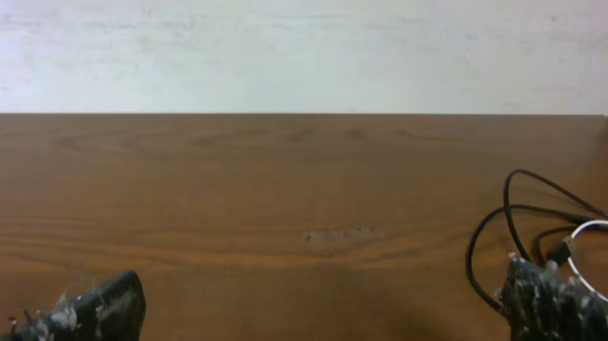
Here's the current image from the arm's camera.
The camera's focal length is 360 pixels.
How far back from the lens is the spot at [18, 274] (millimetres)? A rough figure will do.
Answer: 315
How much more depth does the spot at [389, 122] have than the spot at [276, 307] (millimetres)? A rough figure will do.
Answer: 306
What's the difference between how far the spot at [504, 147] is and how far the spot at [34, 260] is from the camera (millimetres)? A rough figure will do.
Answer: 194
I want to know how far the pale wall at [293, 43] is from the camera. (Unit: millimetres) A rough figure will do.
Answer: 558
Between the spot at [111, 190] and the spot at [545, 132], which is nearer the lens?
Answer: spot at [111, 190]
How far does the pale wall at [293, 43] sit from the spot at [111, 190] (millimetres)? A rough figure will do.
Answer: 332
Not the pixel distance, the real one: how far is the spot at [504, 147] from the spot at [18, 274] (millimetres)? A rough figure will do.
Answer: 595
